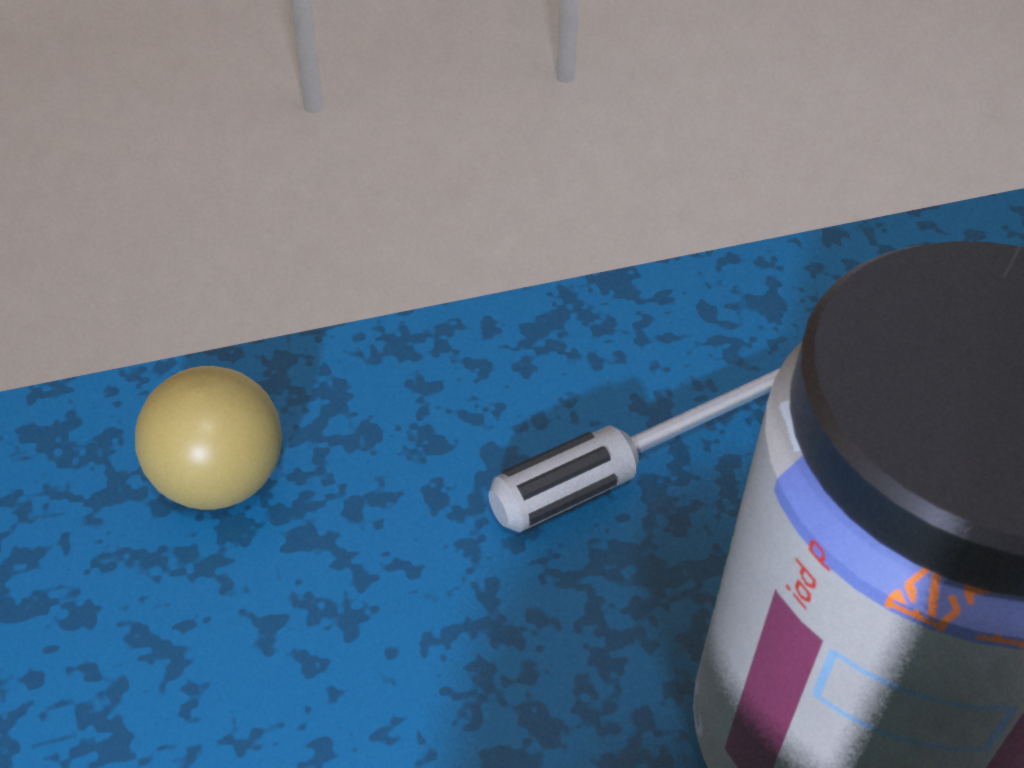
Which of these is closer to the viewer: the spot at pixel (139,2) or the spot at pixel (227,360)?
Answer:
spot at pixel (227,360)
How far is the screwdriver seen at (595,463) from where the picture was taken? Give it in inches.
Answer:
13.9
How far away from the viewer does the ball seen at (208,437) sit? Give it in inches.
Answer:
13.1
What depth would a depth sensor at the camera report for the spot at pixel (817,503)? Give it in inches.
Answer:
8.7
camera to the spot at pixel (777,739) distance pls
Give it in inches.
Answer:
10.4
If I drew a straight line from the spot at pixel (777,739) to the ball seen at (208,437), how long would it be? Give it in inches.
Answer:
6.4
